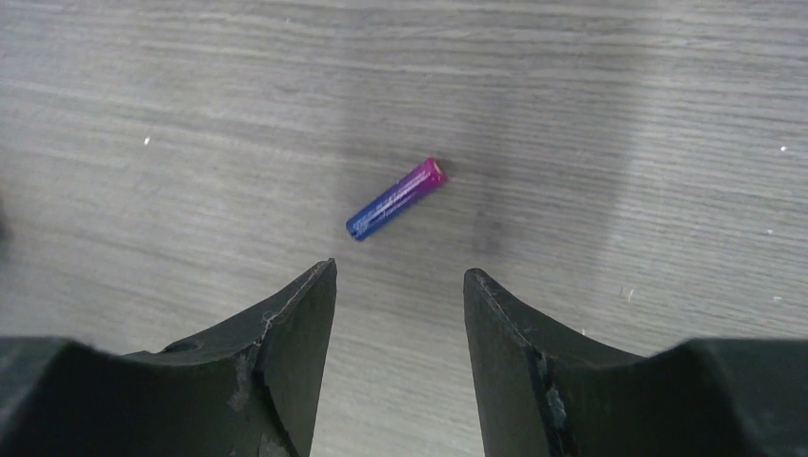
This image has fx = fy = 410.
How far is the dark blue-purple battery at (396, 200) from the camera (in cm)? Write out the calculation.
Real size ≈ 4.3 cm
Edges: (351, 235), (438, 168)
Apparent size = √((438 − 351)² + (235 − 168)²) = 110 px
Depth = focal length × real size ÷ apparent size = 410 × 4.3 ÷ 110 = 16.0 cm
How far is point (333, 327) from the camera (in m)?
0.185
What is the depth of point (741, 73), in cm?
12.2
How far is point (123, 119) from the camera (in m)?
0.187
